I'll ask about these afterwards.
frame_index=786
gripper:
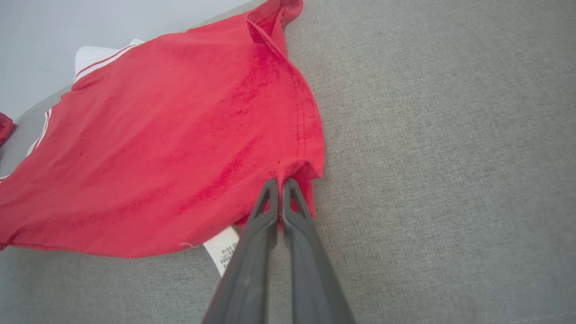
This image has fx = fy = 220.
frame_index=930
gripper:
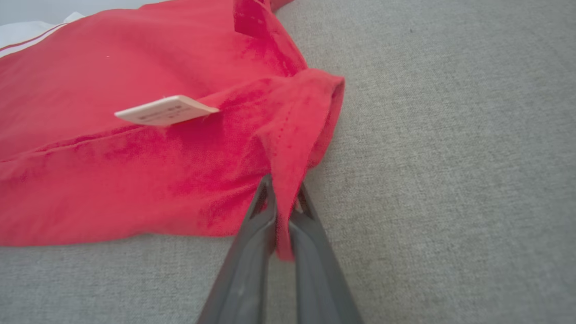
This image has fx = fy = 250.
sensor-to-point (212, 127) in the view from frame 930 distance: 5.1 in
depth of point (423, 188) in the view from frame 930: 4.2 in
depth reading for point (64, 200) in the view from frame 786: 8.1 in
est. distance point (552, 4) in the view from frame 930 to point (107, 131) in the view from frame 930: 11.5 in
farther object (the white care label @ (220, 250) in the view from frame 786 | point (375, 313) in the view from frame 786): the white care label @ (220, 250) in the view from frame 786
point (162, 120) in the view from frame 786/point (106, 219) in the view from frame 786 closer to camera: point (106, 219) in the view from frame 786
